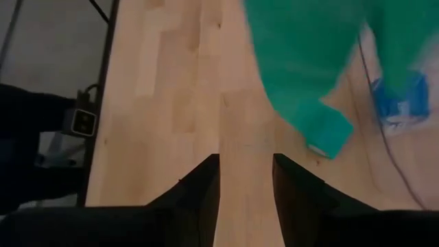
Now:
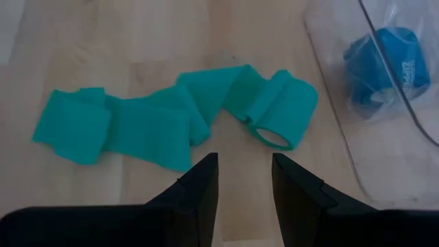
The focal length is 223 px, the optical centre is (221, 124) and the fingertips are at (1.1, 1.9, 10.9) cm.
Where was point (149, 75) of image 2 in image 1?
[233, 101]
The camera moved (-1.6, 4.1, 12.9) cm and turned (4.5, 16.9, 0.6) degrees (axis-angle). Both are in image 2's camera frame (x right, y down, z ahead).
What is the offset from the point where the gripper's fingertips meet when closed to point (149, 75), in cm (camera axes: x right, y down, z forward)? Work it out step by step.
In image 1: (233, 101)
Lens distortion: small
Corrected for the turn = (233, 101) rotated by (-4.5, -16.9, -0.6) degrees = (166, 119)
Shift in y = 119 - 75 = 44 px
Pixels from centre = 119 - 124 = -5 px
Depth = (focal length * move down - pixels from centre * move ahead) / shift = (223 * 4.1 - (-5) * 12.9) / 44 = (914.3 - (-64.5)) / 44 = 978.8 / 44 = 22.2 cm
Right of the camera = (x - centre x) * depth / focal length = (149 - 221) * 22.2 / 223 = -7.2 cm
Down from the camera = (y - centre y) * depth / focal length = (75 - 124) * 22.2 / 223 = -4.9 cm
Offset = (right, down, depth) - fingertips = (-7.2, -4.9, 22.2) - (1.1, 1.9, 10.9) = (-8.3, -6.8, 11.3) cm
Between the fingers? no
